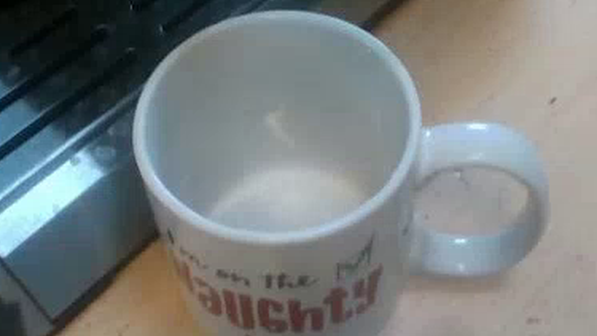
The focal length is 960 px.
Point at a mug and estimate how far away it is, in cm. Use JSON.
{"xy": [284, 148], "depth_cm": 34.5}
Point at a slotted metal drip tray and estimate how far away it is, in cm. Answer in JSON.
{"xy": [3, 53], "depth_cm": 33.0}
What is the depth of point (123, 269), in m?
0.34
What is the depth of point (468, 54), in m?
0.40
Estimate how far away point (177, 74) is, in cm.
28.6
